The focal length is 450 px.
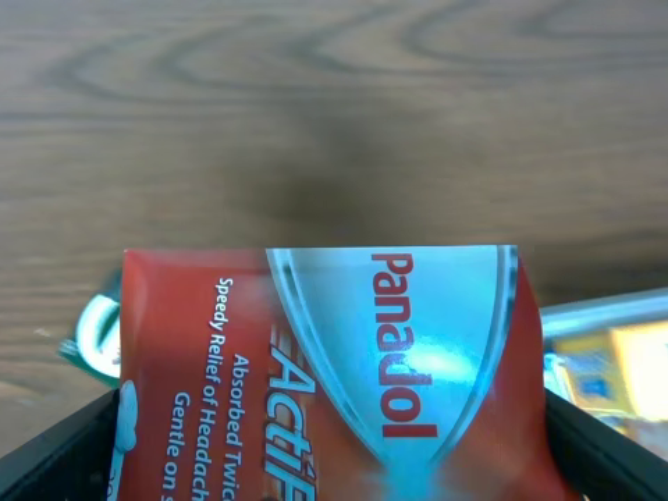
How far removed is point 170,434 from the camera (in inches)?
2.85

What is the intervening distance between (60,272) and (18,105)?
0.150 meters

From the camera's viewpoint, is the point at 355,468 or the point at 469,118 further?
the point at 469,118

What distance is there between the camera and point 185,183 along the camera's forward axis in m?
0.330

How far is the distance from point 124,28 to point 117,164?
0.130 meters

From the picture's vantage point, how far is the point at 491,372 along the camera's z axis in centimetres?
7.6

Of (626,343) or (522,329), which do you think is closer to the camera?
(522,329)

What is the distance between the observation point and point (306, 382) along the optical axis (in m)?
0.075

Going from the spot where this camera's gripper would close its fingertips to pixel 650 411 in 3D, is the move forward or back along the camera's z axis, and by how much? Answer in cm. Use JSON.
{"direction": "forward", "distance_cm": 11.3}

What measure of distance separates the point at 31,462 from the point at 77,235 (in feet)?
0.961

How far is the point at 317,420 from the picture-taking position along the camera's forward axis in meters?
0.073

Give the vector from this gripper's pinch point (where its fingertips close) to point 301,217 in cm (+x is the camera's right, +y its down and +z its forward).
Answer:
(-1.9, -5.8, 23.0)

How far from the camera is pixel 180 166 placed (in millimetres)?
335

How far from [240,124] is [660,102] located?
1.091 ft

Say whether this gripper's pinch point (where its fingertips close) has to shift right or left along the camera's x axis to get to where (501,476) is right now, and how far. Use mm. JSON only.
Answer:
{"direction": "right", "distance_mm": 31}

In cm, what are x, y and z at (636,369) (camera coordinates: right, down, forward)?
(13.9, 5.5, 21.2)

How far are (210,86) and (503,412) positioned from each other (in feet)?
1.140

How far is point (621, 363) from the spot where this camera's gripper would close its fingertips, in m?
0.183

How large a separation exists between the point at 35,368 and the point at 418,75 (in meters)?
0.351

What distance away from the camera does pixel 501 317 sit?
79 millimetres

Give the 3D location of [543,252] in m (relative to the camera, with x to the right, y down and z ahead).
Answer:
(0.147, 0.001, 0.323)

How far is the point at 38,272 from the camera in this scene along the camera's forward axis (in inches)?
12.03

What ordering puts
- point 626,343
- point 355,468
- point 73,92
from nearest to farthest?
point 355,468
point 626,343
point 73,92

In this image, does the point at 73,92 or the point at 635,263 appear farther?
the point at 73,92

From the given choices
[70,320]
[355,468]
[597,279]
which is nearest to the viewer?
[355,468]

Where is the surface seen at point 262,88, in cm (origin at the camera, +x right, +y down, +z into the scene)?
(-5.8, -12.9, 35.8)

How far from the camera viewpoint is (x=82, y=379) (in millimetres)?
284
